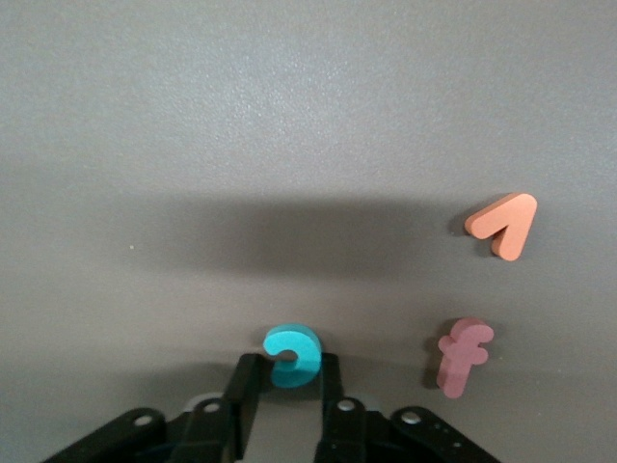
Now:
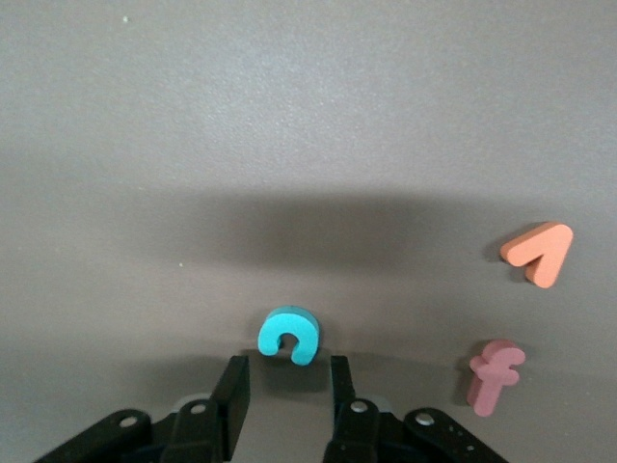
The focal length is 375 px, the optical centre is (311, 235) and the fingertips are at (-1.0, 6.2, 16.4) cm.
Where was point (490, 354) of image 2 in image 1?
[458, 332]
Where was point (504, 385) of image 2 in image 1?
[473, 364]
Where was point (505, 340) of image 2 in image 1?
[473, 318]
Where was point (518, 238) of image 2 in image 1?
[482, 210]
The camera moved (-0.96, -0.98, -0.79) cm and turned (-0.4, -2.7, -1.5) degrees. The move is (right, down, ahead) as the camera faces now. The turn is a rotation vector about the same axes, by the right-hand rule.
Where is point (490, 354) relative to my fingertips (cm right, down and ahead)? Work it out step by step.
Same point in image 1: (458, 332)
Lens distortion: small
With the camera's turn undone = (458, 332) rotated by (0.4, 2.7, 1.5) degrees = (476, 335)
Disparity in y = 335 - 354 = -19 px
Pixels from centre = 335 - 235 = 100 px
Depth = (focal length * move down - pixels from centre * move ahead) / disparity = (375 * (-0.98) - 100 * (-0.79)) / (-19) = (-367.5 - (-79)) / (-19) = -288.5 / (-19) = 15.2 cm
Right of the camera = (x - centre x) * depth / focal length = (490 - 311) * 15.2 / 375 = 7.3 cm
Down from the camera = (y - centre y) * depth / focal length = (354 - 235) * 15.2 / 375 = 4.8 cm
Offset = (right, down, depth) - fingertips = (7.3, 4.8, 15.2) - (-1.0, 6.2, 16.4) = (8.3, -1.4, -1.2) cm
Would closing now pinch that exact spot? no
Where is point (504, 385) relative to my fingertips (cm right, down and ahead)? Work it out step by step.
Same point in image 1: (473, 364)
Lens distortion: small
With the camera's turn undone = (473, 364) rotated by (0.4, 2.7, 1.5) degrees = (490, 368)
Disparity in y = 368 - 385 = -17 px
Pixels from centre = 368 - 235 = 133 px
Depth = (focal length * move down - pixels from centre * move ahead) / disparity = (375 * (-0.98) - 133 * (-0.79)) / (-17) = (-367.5 - (-105.07)) / (-17) = -262.43 / (-17) = 15.4 cm
Right of the camera: about 8.0 cm
Down from the camera: about 6.3 cm
Offset = (right, down, depth) - fingertips = (8.0, 6.3, 15.4) - (-1.0, 6.2, 16.4) = (9.0, 0.1, -1.0) cm
Would closing now pinch that exact spot? no
